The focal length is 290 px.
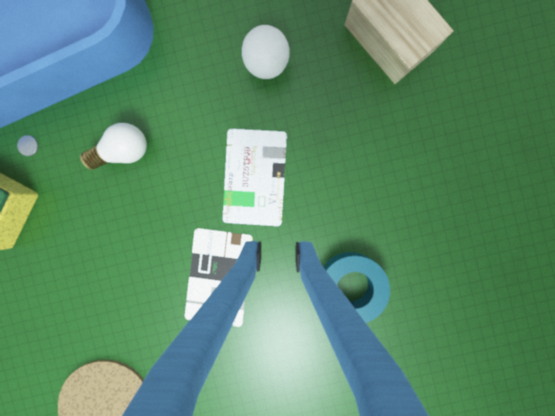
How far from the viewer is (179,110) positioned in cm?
26.9

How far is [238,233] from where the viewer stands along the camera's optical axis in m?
0.27

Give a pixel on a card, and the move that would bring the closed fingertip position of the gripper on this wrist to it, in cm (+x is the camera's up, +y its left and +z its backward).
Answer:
(254, 177), offset (5.2, 2.2, -10.1)

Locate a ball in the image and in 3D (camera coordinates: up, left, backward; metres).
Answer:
(265, 52), at (0.121, 0.009, -0.227)

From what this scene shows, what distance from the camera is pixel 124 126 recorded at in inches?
9.55

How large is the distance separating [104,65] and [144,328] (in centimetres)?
23.9

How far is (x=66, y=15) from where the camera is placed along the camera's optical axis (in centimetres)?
26.7

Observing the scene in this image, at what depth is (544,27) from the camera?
255 mm

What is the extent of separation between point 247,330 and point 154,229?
0.423 ft

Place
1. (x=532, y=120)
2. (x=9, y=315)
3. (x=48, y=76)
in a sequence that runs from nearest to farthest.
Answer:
(x=48, y=76) < (x=532, y=120) < (x=9, y=315)

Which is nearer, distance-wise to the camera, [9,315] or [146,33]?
[146,33]

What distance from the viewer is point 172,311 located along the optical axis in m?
0.28

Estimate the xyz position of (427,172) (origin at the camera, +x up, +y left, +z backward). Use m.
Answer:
(0.032, -0.135, -0.262)

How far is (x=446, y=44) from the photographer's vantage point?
0.26 meters

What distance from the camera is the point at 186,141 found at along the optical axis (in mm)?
269

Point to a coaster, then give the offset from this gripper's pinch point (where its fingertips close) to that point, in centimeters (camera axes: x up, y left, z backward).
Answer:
[99, 389], offset (-14.8, 16.9, -10.9)

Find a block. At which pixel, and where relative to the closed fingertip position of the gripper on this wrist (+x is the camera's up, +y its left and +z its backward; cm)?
(397,32), offset (16.2, -9.4, -6.2)

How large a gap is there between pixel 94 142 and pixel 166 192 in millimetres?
83

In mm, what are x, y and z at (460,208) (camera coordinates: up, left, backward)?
(0, -165, -262)

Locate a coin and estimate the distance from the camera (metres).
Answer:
(28, 146), 0.273 metres

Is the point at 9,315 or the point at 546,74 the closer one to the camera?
the point at 546,74

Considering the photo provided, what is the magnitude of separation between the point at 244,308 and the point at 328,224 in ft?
0.36

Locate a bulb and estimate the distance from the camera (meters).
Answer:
(116, 146), 0.239 meters
